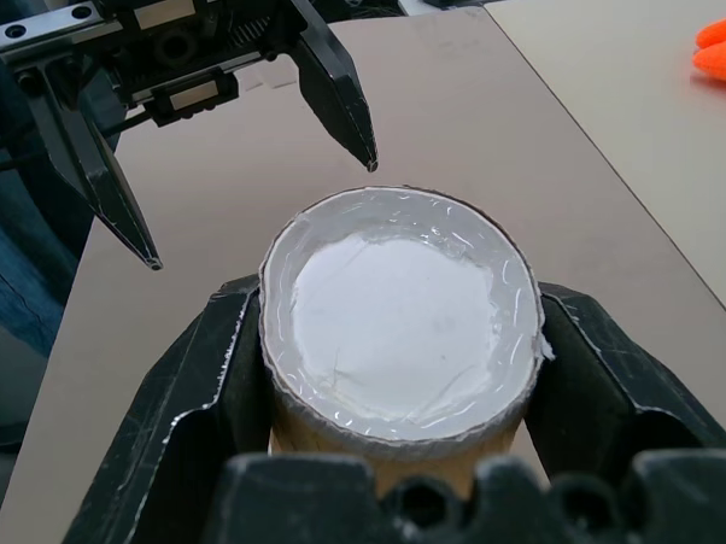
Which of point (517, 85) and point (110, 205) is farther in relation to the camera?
point (517, 85)

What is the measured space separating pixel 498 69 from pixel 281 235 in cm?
44.8

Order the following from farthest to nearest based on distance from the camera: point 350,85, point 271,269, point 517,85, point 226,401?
point 517,85 > point 350,85 > point 271,269 > point 226,401

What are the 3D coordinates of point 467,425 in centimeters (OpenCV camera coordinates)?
(1.5, 2.2, 6.9)

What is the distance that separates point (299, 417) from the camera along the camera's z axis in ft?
0.24

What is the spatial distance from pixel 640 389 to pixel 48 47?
18.3cm

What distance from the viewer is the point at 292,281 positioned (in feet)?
0.29

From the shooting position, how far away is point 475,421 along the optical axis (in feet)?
0.23

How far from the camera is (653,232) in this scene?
306 mm

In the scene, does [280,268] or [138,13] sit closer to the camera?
[280,268]

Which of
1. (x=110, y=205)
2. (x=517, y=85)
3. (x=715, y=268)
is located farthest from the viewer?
(x=517, y=85)

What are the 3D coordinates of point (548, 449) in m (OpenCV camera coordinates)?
(0.031, 0.030, 0.080)

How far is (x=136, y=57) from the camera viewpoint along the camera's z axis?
6.83 inches

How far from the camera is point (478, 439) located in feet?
0.23

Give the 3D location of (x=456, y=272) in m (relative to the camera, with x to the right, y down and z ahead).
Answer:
(0.018, 0.000, 0.090)

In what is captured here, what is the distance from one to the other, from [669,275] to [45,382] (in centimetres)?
37.6

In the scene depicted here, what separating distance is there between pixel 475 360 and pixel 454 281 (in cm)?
1.7

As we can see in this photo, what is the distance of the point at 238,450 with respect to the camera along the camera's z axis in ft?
0.21

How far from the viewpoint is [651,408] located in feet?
0.20

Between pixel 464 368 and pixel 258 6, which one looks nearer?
pixel 464 368

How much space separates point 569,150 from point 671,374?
1.124 ft

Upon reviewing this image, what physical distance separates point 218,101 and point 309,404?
0.17 metres

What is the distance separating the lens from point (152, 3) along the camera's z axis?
0.507 feet
